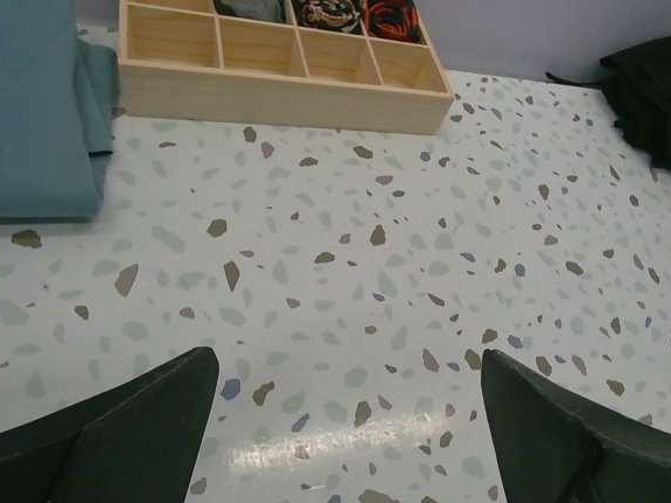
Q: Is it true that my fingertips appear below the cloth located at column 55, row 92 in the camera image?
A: Yes.
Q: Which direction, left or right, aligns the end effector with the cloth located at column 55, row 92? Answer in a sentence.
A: Horizontally, the cloth located at column 55, row 92 is offset from the gripper to the left.
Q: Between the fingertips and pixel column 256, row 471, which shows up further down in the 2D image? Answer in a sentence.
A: In the 2D image, pixel column 256, row 471 appears further down.
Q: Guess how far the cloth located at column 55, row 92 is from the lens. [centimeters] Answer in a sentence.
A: From the lens, the cloth located at column 55, row 92 is about 33.1 cm away.
